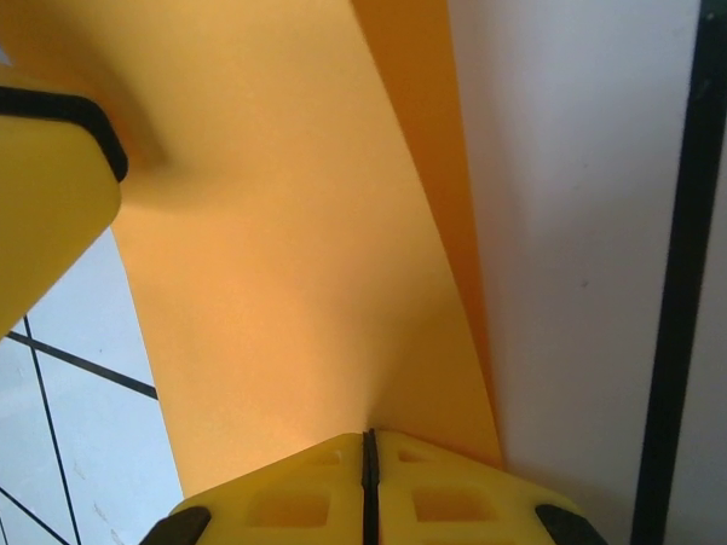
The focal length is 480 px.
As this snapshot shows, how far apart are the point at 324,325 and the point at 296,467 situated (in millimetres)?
26

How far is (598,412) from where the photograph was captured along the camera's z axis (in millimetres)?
68

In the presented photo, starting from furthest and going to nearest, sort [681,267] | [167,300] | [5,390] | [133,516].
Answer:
1. [5,390]
2. [133,516]
3. [167,300]
4. [681,267]

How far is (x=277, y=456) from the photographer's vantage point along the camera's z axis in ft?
0.359

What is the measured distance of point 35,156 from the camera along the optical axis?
6.6 centimetres

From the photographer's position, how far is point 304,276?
0.291 feet

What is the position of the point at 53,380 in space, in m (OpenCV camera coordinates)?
(-0.115, 0.040, 0.174)

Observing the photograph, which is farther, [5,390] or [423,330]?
[5,390]

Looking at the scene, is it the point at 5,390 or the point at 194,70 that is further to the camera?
the point at 5,390

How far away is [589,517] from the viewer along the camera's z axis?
0.072 meters

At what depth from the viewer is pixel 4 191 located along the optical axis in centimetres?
6.3

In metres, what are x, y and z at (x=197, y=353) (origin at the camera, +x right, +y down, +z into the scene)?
(-0.040, 0.020, 0.115)

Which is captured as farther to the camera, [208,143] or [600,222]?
[208,143]

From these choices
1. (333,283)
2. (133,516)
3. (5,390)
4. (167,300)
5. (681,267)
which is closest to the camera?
(681,267)

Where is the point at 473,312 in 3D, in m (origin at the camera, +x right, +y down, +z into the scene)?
(0.017, 0.006, 0.074)

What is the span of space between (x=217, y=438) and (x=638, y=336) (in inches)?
3.95

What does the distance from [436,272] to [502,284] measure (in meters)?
0.010

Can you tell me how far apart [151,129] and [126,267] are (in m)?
0.040

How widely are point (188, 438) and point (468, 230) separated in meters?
0.101

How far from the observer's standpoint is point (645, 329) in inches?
2.45

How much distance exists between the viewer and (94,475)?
17.4 centimetres

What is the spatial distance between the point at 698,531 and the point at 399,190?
2.49 inches

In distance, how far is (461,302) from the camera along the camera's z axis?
7.4cm
